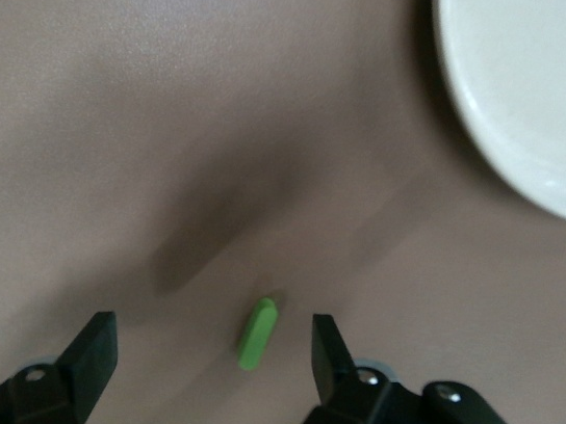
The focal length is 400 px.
**dist the green bar at (258, 333) to the beige plate at (522, 86) (mm)? Tell me briefly.**
It's about 155 mm.

